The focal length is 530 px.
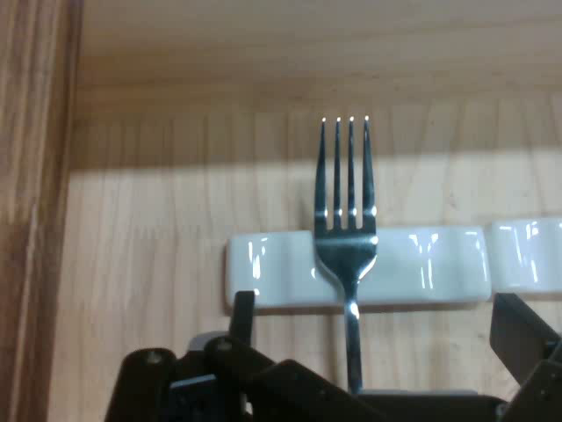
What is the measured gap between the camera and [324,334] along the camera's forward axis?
23.5 centimetres

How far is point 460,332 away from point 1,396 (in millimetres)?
180

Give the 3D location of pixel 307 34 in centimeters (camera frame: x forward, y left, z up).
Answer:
(21.1, -1.0, 7.0)

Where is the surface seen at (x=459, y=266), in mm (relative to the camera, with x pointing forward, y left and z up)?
(231, -77, -24)

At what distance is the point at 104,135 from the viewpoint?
271mm

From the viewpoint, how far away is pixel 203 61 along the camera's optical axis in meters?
0.227

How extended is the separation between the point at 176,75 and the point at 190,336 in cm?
11.6

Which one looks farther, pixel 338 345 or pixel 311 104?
pixel 311 104

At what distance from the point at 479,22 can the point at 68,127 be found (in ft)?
0.514

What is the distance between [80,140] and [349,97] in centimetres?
13.7

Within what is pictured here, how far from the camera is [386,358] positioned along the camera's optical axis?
0.231 metres

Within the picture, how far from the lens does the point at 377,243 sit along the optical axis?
234 mm

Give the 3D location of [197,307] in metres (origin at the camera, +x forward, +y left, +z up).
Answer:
(0.241, 0.038, -0.044)

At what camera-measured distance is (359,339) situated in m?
0.220

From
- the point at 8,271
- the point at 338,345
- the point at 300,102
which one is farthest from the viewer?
the point at 300,102

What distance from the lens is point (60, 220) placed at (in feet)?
0.507

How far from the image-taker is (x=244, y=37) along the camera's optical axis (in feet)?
0.693

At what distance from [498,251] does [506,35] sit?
0.294ft

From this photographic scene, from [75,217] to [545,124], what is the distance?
232mm

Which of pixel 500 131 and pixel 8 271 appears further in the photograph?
pixel 500 131

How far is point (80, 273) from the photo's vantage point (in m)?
0.248

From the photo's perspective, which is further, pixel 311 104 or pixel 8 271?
pixel 311 104

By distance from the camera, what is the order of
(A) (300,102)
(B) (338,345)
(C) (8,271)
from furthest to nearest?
(A) (300,102), (B) (338,345), (C) (8,271)
